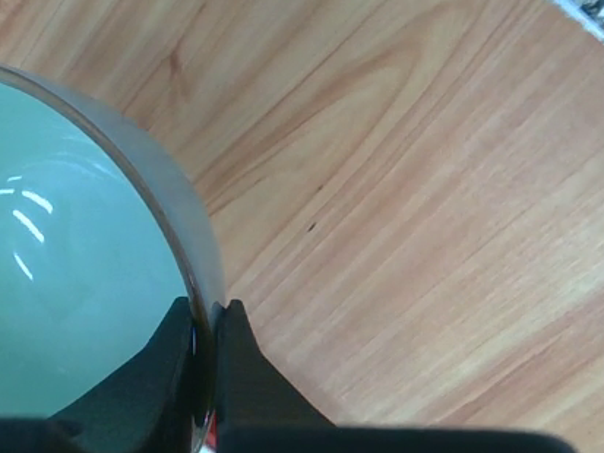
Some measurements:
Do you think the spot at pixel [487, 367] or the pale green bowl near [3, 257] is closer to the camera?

Closer: the pale green bowl near [3, 257]

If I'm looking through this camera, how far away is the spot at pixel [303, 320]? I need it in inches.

About 10 inches.

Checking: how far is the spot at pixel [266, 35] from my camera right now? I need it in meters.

Around 0.23 meters.

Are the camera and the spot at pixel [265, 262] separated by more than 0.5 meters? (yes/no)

No.

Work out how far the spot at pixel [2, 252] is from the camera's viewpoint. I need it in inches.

The spot at pixel [2, 252] sits about 7 inches away.

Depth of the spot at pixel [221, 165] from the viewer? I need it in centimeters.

It's about 24 centimeters away.

